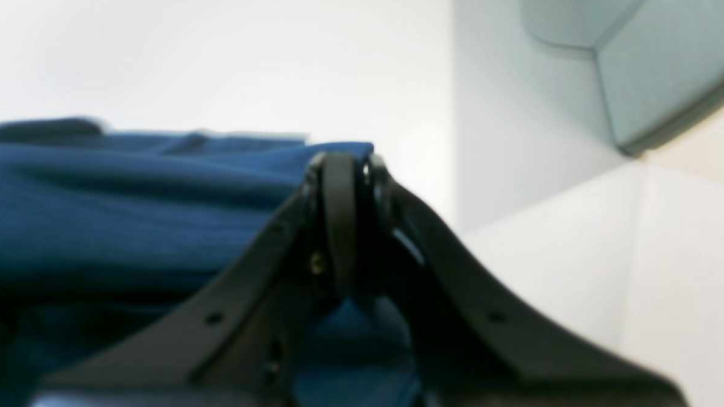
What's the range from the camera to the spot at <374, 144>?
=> approx. 24.2 centimetres
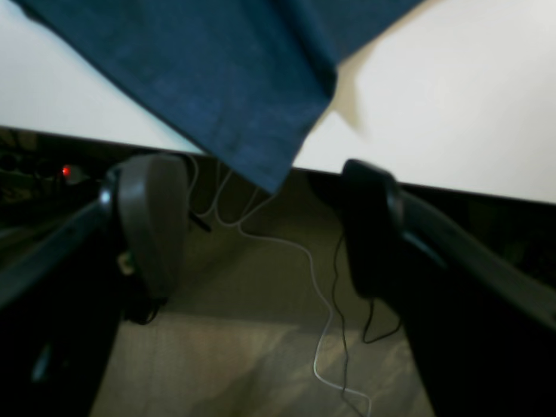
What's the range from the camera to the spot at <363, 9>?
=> approx. 14.9 centimetres
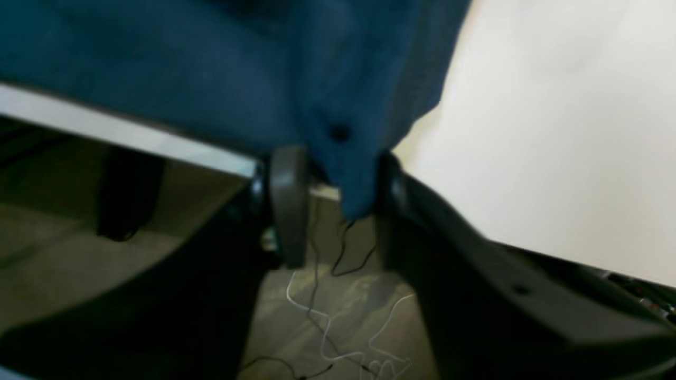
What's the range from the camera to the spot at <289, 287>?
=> approx. 105.2 centimetres
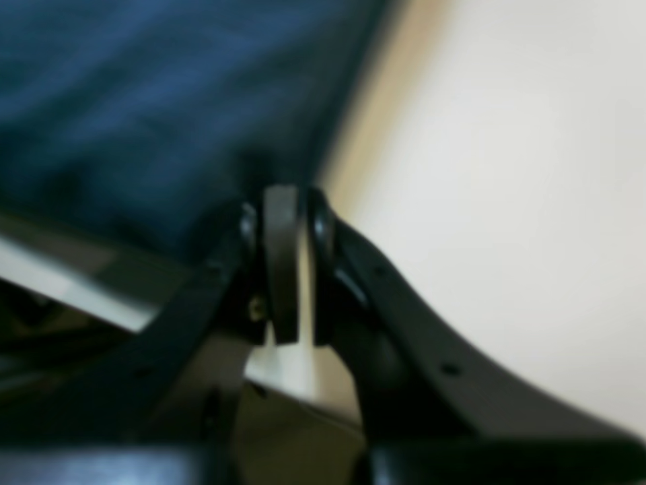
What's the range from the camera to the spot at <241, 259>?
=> approx. 8.9 centimetres
